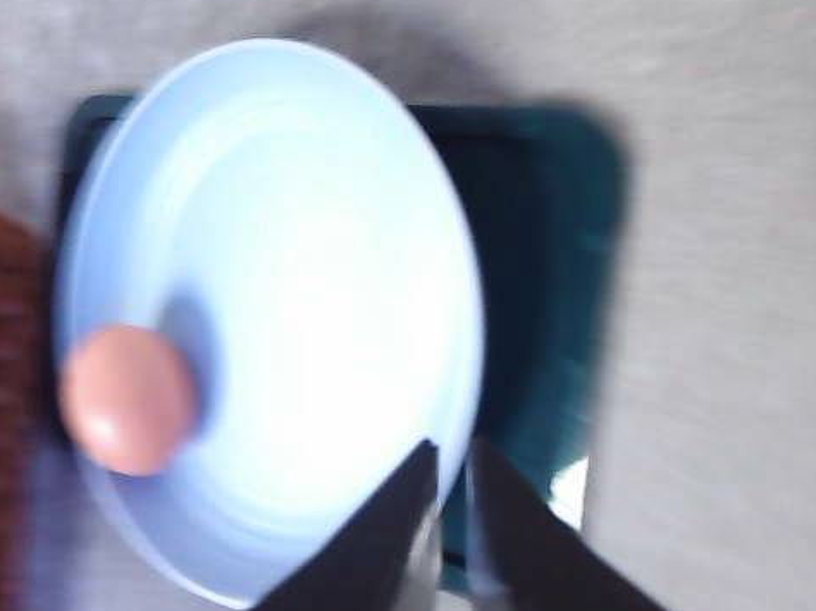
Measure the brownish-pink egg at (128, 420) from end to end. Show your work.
True size: about 5.6 cm
Endpoints: (128, 326), (128, 472)
Size in pixels = 472 - 326 = 146 px
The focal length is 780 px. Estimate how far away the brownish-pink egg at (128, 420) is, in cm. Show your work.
Depth = focal length * true size / size in pixels = 780 * 5.6 / 146 = 29.9 cm
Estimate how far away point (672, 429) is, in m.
0.233
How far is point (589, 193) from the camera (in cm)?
23.8
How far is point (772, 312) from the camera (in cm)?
22.0
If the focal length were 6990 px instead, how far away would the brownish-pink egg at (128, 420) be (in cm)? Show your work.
Depth = focal length * true size / size in pixels = 6990 * 5.6 / 146 = 268.1 cm
